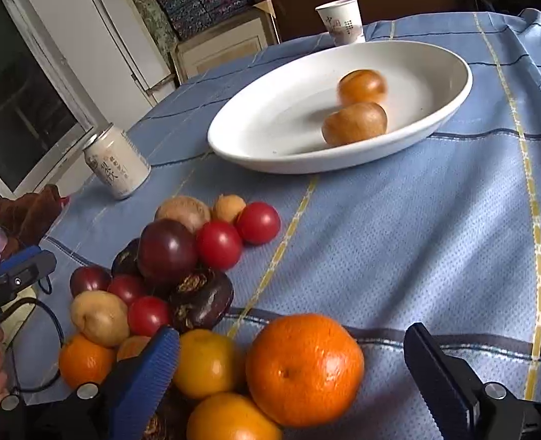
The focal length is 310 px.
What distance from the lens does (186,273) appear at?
18.2 cm

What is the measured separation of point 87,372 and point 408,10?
4.573 feet

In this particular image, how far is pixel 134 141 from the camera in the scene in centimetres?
55.4

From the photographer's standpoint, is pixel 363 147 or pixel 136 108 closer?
pixel 363 147

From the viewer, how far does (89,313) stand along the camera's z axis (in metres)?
0.166

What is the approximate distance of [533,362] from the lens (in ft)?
0.276

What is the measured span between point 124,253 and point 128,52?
1.589 meters

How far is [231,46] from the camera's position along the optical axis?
1.346m

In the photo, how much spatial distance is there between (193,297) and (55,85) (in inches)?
62.32

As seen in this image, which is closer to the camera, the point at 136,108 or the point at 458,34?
the point at 458,34

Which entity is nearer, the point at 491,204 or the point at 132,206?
the point at 491,204

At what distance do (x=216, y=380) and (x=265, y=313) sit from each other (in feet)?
0.180

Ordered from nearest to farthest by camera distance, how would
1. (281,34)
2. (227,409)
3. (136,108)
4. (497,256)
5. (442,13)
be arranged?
(227,409)
(497,256)
(442,13)
(281,34)
(136,108)

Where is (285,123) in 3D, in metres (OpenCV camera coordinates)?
(0.014, -0.101, 0.313)

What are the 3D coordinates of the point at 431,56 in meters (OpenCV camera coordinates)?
(0.165, -0.177, 0.261)

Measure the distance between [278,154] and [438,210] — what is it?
0.487 feet

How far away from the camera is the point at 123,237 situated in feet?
1.020

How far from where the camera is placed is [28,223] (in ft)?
2.159

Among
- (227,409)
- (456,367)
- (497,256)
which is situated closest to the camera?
(456,367)

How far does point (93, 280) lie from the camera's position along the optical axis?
229 millimetres

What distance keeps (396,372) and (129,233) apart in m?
0.291

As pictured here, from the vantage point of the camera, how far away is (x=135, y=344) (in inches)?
5.76

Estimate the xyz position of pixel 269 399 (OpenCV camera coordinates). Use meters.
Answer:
(-0.001, 0.066, 0.101)
